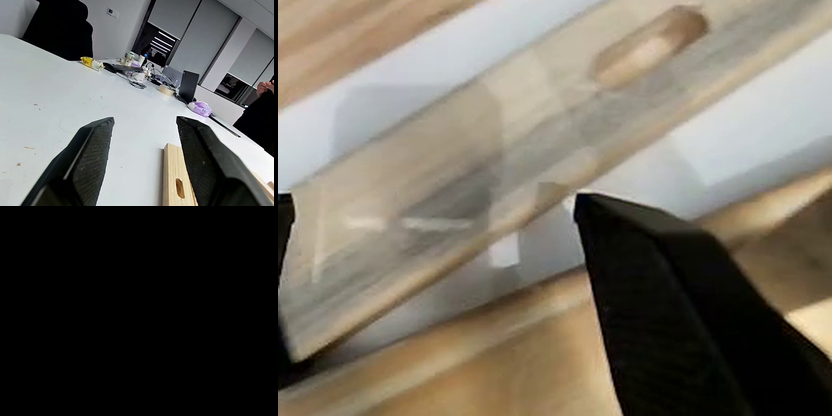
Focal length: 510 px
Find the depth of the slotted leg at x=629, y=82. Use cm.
12.6 cm
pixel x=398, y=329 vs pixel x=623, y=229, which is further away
pixel x=398, y=329
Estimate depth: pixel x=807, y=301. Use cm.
11.8 cm
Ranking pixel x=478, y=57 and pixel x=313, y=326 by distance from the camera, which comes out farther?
pixel x=478, y=57
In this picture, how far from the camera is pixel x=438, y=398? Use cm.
10.7 cm
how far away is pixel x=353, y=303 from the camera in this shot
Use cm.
10.6 cm
